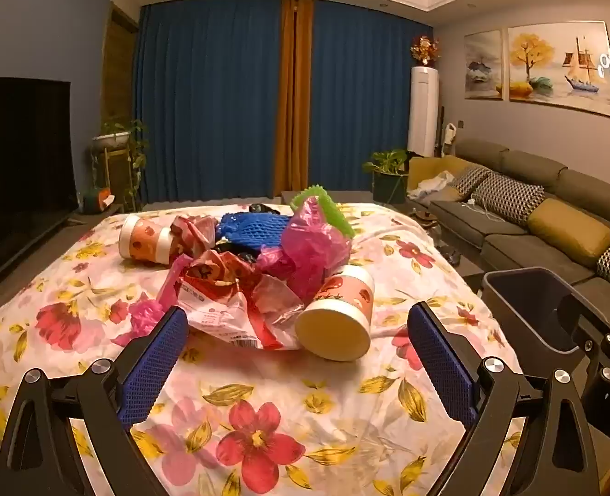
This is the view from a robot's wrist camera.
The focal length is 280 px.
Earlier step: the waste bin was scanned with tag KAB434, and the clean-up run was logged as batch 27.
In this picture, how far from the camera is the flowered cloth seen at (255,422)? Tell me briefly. 20.8 centimeters.
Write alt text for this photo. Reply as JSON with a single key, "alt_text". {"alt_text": "Gripper jaws in front of a pile of paper cups, crumpled wrappers and plastic bags on a flowered cloth in a living room with a grey sofa."}
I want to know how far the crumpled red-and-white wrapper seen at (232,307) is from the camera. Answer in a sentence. That's 27.6 centimeters.
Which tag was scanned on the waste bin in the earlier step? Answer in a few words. KAB434
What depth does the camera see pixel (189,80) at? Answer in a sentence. The camera is 248.3 centimeters from pixel (189,80).
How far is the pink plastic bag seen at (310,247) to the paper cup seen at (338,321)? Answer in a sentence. They're about 9.9 centimeters apart.
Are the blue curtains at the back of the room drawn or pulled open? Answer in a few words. Drawn shut
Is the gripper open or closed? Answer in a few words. Open
